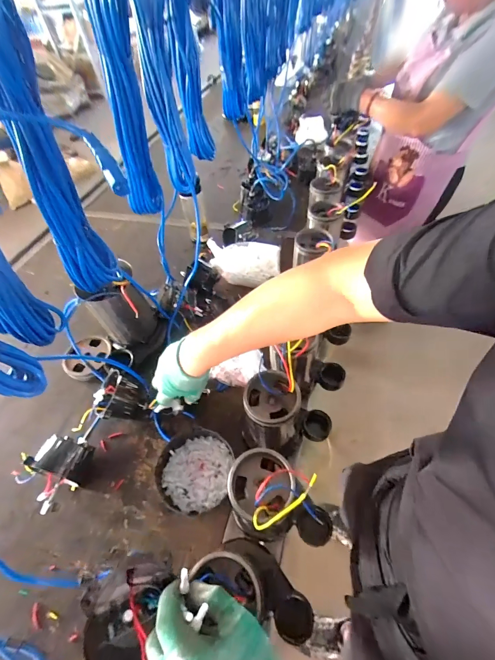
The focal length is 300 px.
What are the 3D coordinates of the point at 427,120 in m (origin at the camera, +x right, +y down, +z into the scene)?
(0.503, -0.586, 0.842)

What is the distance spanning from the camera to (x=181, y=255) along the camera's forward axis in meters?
0.933

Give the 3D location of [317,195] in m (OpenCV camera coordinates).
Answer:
(0.183, -0.350, 0.784)

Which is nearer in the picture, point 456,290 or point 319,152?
point 456,290

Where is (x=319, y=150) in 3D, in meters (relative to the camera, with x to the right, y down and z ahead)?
(0.263, -0.656, 1.096)

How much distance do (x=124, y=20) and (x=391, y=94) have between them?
0.871 metres

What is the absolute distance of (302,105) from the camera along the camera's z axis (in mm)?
1622

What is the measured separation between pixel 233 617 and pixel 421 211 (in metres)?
1.259

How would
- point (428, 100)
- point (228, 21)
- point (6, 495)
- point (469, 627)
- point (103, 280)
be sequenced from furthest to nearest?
point (428, 100)
point (228, 21)
point (6, 495)
point (103, 280)
point (469, 627)

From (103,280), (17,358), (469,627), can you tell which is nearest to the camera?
(469,627)

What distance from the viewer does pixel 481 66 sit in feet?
2.521

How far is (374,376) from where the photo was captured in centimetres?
120.9

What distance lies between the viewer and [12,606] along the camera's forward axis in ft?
1.579

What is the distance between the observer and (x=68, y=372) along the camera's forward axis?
0.704m

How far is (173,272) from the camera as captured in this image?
953mm

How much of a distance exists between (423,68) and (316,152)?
1.169ft

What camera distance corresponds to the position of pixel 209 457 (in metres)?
0.585

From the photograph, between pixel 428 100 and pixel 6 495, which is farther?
pixel 428 100

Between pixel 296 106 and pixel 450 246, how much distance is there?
5.772 ft

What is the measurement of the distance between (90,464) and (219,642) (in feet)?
1.458

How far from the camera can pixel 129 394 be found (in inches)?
24.38

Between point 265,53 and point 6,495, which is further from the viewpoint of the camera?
point 265,53

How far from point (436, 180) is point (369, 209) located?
8.53 inches
